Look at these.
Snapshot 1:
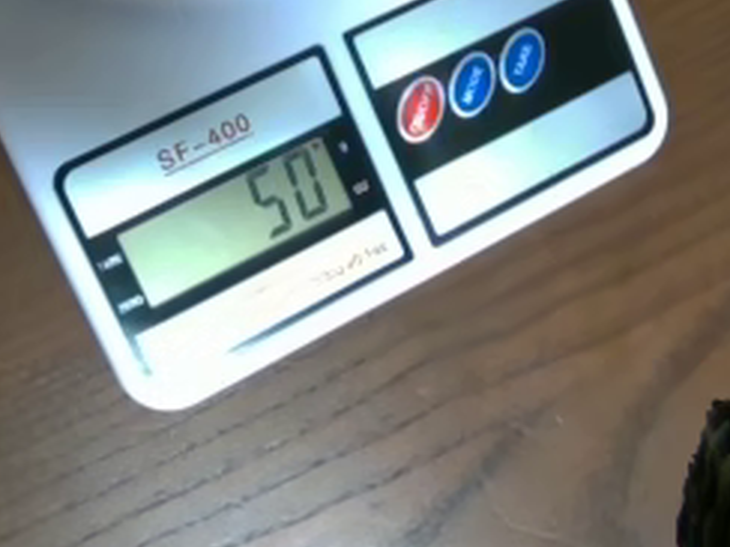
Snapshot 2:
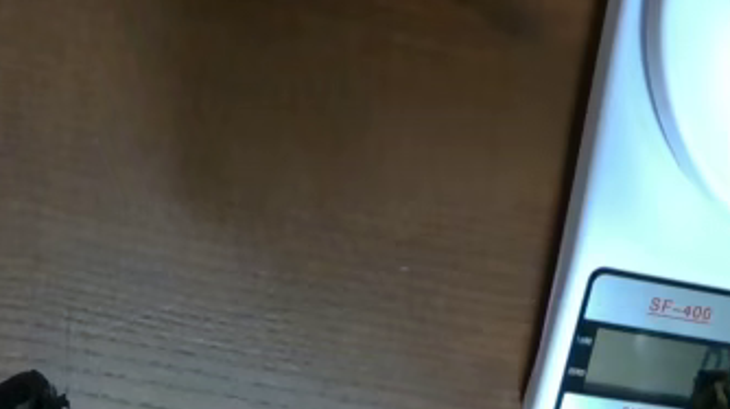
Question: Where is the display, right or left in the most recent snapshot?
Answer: right

